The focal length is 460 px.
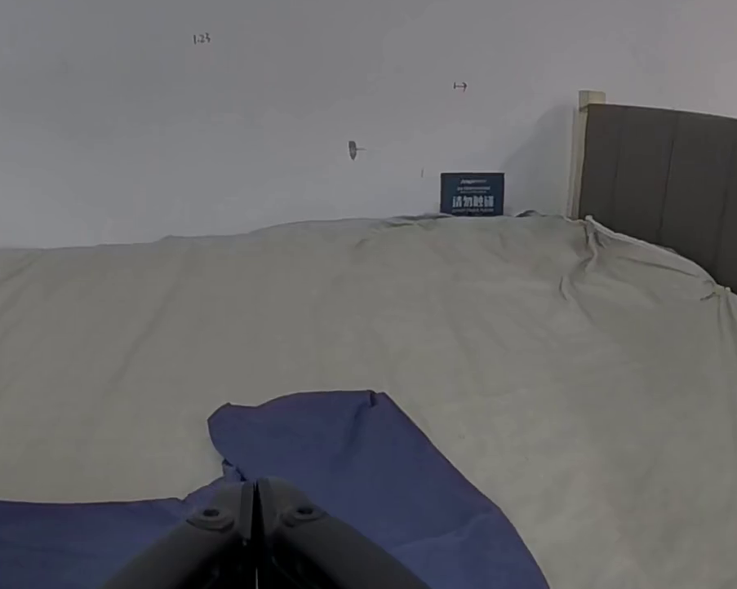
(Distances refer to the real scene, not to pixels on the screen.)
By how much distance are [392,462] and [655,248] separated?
2.250 ft

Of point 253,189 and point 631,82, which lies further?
point 631,82

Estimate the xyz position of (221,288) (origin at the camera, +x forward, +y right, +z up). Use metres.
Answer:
(0.693, -0.226, 0.009)

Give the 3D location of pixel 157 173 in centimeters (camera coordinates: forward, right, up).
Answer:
(99.2, -49.0, 29.1)

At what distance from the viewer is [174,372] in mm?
468

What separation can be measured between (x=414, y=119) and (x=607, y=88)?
1.919 ft

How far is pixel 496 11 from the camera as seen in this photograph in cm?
99.8

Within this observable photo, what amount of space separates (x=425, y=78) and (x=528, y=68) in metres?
0.283

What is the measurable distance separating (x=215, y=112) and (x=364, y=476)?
2.978 ft

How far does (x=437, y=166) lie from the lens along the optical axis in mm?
1119

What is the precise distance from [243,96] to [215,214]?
290mm

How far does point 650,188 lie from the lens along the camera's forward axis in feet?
2.734

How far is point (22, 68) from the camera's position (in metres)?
0.816

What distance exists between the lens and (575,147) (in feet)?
3.670

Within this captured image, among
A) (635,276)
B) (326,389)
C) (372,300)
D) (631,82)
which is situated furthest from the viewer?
(631,82)

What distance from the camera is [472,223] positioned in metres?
1.037

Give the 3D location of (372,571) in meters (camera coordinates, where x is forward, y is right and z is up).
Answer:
(0.069, 0.003, -0.046)

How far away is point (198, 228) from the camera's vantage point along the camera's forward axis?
106.0 cm

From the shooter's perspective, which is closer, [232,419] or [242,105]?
[232,419]

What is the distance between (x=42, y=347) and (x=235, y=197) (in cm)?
64.9

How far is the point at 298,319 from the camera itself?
60.0 cm

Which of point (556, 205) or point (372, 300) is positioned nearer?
point (372, 300)

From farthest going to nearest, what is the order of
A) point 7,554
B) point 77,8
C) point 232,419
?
point 77,8 → point 232,419 → point 7,554
